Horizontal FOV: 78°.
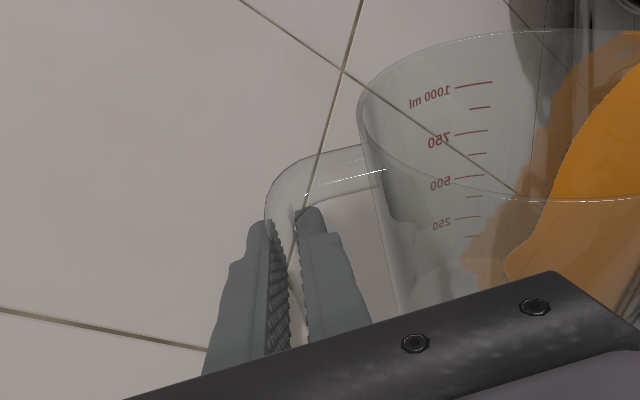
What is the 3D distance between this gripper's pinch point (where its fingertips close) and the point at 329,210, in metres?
0.08

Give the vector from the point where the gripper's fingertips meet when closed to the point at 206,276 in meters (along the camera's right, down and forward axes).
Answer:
(-0.047, 0.024, 0.029)

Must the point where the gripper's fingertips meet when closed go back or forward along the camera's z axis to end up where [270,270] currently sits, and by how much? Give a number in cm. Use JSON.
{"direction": "back", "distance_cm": 4.9}

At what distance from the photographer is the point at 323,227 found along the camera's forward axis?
0.514 feet

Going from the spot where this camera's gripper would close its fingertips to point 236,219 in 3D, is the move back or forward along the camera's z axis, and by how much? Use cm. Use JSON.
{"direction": "forward", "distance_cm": 4.2}

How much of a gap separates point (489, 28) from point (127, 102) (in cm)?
36.0

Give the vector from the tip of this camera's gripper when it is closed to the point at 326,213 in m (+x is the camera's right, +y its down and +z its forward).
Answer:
(0.018, -0.008, 0.079)

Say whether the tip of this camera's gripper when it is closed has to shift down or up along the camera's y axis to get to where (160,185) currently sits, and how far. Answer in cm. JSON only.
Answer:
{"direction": "up", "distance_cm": 2.5}

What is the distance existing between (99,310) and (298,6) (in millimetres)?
220

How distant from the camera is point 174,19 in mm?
219

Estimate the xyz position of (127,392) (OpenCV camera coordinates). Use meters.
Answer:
(-0.090, 0.090, 0.187)

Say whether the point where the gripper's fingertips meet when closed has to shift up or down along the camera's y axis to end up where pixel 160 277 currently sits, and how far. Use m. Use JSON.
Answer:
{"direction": "down", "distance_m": 0.022}

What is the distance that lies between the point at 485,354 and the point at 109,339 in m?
0.18

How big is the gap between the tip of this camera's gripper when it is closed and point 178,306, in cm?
7.3

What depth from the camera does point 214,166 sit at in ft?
0.73

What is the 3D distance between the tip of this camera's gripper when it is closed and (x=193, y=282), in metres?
0.06

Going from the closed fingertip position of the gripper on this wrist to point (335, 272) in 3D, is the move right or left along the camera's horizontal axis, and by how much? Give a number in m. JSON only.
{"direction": "right", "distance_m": 0.018}

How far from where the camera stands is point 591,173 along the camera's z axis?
0.598 feet

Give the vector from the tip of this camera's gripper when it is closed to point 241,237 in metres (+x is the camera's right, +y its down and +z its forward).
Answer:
(-0.031, 0.004, 0.043)

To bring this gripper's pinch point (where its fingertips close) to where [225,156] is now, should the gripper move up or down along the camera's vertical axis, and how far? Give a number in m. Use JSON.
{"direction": "up", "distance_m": 0.042}
